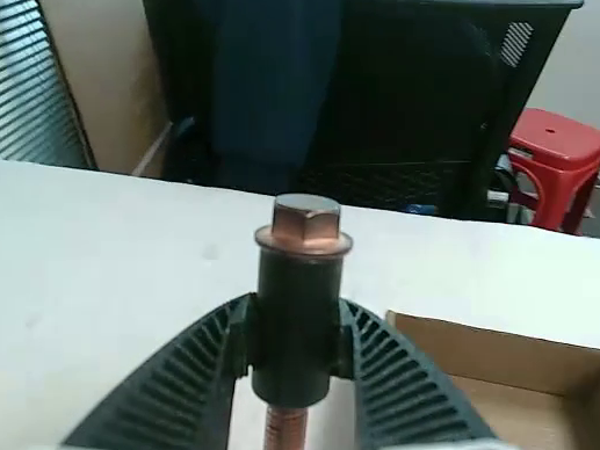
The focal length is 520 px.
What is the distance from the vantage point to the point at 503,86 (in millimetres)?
626

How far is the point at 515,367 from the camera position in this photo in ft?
1.091

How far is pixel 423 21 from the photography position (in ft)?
1.727

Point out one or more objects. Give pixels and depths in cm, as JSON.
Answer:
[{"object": "cardboard box", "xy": [510, 346], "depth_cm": 32.4}]

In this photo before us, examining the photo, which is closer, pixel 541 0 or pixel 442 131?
pixel 541 0

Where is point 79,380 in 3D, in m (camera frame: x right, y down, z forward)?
(-0.141, 0.100, 0.341)

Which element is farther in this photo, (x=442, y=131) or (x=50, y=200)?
(x=442, y=131)

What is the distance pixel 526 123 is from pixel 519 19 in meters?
0.979

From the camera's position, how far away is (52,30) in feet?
3.830

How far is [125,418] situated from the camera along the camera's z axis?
3.48 inches

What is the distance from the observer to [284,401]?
132 mm

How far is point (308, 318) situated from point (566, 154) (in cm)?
134.2

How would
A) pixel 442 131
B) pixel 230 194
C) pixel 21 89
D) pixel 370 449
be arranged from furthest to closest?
pixel 21 89, pixel 442 131, pixel 230 194, pixel 370 449

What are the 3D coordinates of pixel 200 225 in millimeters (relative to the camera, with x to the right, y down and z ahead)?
(-91, 1, 482)

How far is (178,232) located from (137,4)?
1362 mm

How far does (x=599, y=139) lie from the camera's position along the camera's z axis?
1.357 metres

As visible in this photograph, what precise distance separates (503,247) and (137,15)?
1.461 meters

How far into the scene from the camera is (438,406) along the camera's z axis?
9.1cm
